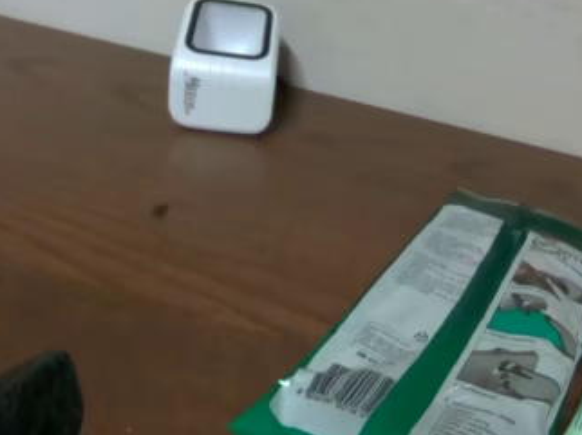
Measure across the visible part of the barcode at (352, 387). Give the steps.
Physical span: about 3.6 cm
Edge pixels: (315, 375), (383, 398)
Span in the image = sqrt((383 - 315)^2 + (398 - 375)^2) = 72 px
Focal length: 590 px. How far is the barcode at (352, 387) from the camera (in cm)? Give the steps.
Depth = focal length * physical span / span in the image = 590 * 3.6 / 72 = 29.5 cm
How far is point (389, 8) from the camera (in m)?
0.577
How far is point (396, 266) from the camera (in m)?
0.386
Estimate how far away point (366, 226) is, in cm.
43.3
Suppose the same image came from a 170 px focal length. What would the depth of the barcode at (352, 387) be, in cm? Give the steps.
Depth = focal length * physical span / span in the image = 170 * 3.6 / 72 = 8.5 cm
